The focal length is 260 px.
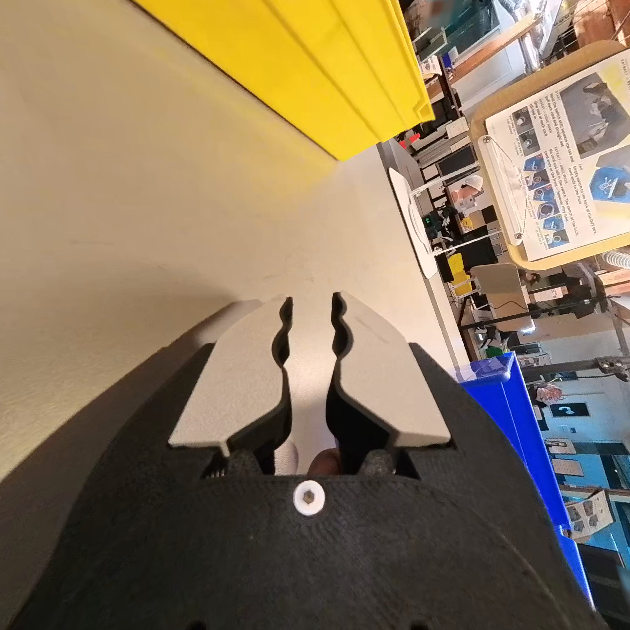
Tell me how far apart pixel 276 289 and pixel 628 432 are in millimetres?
7757

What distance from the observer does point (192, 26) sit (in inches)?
5.92

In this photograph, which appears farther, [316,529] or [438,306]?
[438,306]

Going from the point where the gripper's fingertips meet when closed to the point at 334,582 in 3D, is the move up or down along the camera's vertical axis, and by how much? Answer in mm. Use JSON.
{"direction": "down", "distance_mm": 49}

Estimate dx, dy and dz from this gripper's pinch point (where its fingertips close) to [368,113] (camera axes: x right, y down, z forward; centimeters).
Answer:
(4.9, -17.5, 9.6)

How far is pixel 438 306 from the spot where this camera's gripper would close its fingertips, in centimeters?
48.6

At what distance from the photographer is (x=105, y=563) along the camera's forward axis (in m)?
0.042

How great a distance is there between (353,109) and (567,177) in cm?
48.2

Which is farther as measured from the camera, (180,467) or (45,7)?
(45,7)

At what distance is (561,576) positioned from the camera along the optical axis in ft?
0.143

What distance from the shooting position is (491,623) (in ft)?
0.121

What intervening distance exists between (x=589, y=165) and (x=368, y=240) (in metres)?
0.463

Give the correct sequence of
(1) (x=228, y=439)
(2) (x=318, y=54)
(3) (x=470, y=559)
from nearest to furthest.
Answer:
(3) (x=470, y=559) → (1) (x=228, y=439) → (2) (x=318, y=54)

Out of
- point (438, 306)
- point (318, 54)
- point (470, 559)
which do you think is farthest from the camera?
point (438, 306)

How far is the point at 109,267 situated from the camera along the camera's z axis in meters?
0.098

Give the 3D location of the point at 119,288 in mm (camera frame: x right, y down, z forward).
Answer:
(-73, -10, 99)

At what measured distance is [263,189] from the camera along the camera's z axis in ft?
0.608

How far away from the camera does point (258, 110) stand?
0.674ft

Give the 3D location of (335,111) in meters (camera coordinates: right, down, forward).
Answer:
(0.018, -0.178, 0.231)

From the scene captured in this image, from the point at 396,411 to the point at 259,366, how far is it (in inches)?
1.69

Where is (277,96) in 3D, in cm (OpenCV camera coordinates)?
(-3.0, -17.0, 20.6)

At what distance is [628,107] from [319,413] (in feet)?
2.320

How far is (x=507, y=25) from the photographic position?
4.951 m

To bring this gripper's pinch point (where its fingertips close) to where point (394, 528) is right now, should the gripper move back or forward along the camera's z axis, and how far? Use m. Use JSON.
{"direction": "back", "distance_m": 0.098}

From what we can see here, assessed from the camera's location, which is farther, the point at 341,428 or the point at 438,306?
the point at 438,306

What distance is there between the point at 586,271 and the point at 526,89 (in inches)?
54.01

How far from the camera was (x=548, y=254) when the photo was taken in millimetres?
494
